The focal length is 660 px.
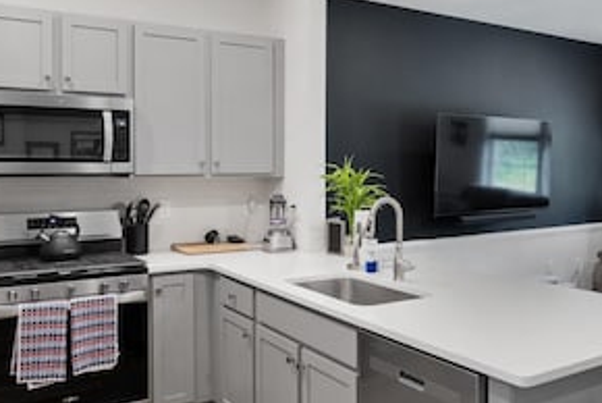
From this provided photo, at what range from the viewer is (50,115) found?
365 cm

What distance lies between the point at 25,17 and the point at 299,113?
1.60 metres

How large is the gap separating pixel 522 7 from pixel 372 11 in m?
1.29

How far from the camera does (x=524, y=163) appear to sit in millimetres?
5935

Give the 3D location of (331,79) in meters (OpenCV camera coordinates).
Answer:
(0.25, -0.94, 5.02)

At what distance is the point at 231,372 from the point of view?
141 inches

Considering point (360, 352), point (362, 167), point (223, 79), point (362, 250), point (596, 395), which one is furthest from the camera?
point (362, 167)

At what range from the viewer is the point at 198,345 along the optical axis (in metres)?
3.78

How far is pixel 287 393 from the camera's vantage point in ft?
9.72

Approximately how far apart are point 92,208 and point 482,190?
3.25 m

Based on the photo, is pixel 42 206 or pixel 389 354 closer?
pixel 389 354

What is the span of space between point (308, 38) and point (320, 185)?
0.93m

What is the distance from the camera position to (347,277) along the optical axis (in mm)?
3293

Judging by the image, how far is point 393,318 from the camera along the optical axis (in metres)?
2.35

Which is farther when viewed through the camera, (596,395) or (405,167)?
(405,167)

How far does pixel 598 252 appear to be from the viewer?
6431 mm

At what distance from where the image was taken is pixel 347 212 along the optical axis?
3.99 m

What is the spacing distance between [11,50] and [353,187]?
2.00 metres

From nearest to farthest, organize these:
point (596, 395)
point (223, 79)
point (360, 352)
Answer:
point (596, 395), point (360, 352), point (223, 79)

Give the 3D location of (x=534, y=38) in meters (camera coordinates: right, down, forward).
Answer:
(2.34, -1.63, 6.26)

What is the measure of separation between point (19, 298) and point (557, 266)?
5.10 m

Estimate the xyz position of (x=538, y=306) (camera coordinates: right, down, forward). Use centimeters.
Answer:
(92, 40, 246)

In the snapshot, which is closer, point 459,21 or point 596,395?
point 596,395
